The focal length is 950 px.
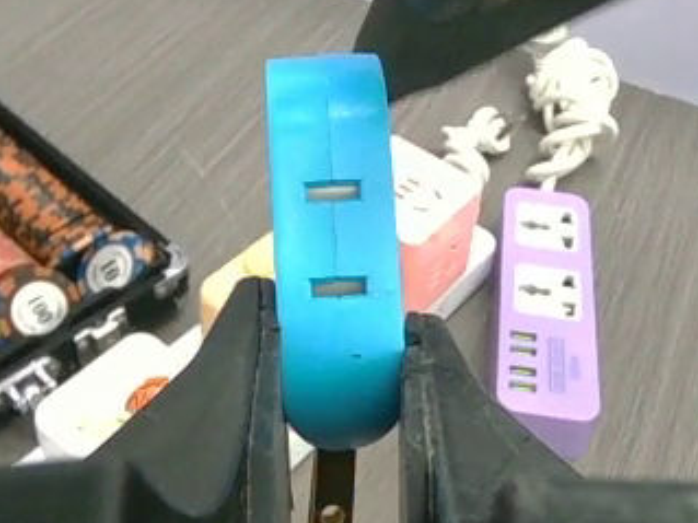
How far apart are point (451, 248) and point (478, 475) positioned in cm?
38.1

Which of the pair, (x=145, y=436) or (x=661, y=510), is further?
(x=145, y=436)

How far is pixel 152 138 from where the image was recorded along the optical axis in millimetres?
606

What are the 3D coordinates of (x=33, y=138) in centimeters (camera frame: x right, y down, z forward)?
(-18.0, -7.0, 54.3)

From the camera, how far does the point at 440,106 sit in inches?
25.49

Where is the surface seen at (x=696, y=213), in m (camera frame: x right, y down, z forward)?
(0.219, -0.030, 0.586)

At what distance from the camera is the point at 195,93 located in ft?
2.111

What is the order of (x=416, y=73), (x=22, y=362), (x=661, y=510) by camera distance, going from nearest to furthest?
(x=661, y=510), (x=416, y=73), (x=22, y=362)

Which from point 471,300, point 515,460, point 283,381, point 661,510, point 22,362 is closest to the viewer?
point 661,510

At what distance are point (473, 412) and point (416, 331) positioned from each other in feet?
0.107

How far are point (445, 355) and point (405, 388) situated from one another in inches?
0.56

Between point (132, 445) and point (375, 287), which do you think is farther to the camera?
point (375, 287)

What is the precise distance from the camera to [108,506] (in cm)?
3.6

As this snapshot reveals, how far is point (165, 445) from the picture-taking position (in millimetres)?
90

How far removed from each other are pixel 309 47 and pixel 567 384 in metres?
0.351

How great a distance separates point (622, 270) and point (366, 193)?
451mm

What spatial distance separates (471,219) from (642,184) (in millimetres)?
191

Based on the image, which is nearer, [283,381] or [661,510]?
[661,510]

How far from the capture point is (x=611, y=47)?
2.406 feet

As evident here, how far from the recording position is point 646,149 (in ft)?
2.062

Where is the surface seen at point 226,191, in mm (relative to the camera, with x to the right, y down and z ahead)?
(-74, -43, 576)

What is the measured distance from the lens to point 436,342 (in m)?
0.127

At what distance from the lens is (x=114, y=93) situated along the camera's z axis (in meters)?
0.638
